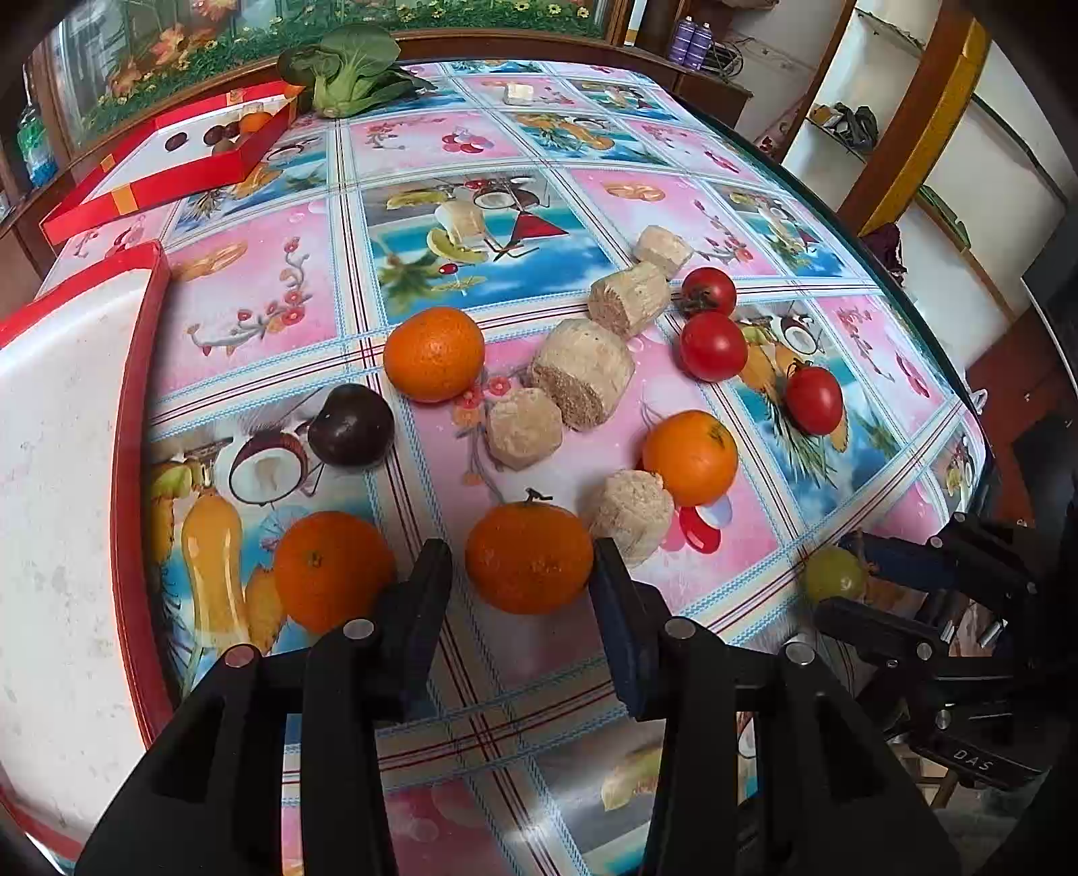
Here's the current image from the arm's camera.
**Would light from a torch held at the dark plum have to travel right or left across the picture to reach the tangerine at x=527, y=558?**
right

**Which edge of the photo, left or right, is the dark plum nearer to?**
left

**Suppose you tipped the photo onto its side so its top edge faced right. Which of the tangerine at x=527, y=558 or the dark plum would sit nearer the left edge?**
the tangerine

